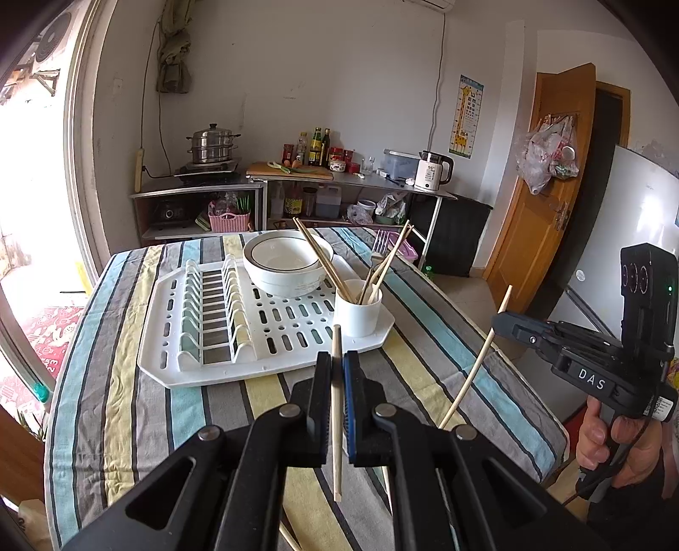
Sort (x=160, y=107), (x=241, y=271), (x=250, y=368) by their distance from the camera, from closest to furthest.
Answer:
(x=250, y=368) → (x=241, y=271) → (x=160, y=107)

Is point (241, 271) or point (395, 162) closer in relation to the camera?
point (241, 271)

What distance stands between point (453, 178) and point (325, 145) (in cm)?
105.3

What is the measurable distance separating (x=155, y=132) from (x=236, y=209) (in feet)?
2.529

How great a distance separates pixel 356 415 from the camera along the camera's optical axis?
0.250 ft

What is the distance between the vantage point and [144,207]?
1.103 metres

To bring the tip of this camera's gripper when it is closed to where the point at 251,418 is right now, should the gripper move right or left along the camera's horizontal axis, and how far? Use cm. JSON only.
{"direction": "left", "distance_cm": 9.5}

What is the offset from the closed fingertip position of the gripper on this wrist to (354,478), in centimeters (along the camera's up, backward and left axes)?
(-16.0, -9.0, -2.0)

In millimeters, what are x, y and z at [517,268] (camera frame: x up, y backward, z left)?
(163, -1549, -1309)

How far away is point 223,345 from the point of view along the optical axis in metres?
0.335

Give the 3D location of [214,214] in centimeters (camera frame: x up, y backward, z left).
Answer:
(39.9, -120.6, 62.2)

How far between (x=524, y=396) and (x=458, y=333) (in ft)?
0.563

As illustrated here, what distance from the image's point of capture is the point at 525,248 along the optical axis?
4.781ft

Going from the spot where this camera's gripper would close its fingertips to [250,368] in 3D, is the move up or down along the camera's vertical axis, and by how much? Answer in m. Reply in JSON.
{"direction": "down", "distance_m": 0.063}

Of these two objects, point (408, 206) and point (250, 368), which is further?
point (408, 206)

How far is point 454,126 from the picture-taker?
152.4cm

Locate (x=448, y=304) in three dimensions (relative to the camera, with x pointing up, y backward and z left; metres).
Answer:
(-0.027, -0.503, -0.232)

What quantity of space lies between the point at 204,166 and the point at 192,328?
110.5cm

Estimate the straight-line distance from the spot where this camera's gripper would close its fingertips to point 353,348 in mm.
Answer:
231

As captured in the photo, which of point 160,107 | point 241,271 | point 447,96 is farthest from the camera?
point 447,96

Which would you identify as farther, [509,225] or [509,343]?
[509,225]

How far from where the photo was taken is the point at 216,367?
29.9 cm

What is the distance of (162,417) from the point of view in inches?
9.18

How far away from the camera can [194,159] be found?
3.686 ft

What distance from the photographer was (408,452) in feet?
0.195

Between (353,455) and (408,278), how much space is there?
1.736 ft

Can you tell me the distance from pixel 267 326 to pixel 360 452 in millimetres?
337
